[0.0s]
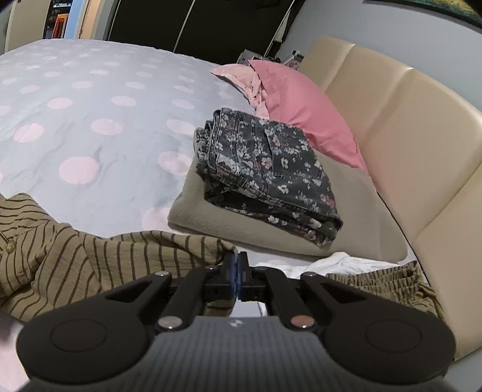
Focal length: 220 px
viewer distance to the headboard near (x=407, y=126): 0.639 m.
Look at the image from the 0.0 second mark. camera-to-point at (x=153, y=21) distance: 1.494 m.
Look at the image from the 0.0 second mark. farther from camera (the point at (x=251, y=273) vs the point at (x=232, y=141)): The point at (x=232, y=141).
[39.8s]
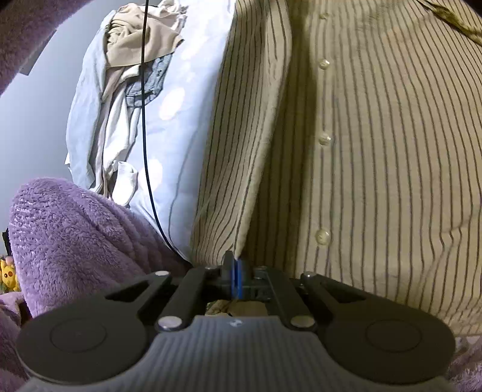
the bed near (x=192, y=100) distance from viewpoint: 0.354 m.
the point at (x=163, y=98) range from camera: 0.415 m.
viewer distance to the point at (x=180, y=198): 0.325 m.
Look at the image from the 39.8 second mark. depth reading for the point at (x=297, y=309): 0.061 m.
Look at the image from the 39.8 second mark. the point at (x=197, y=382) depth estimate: 0.035 m.
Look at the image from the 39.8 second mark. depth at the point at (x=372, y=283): 0.158 m.
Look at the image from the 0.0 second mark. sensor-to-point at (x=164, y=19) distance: 1.505 m.
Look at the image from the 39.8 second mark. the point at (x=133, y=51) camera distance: 0.374 m.
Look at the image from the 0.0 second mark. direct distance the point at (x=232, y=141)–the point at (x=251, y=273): 0.275 m.
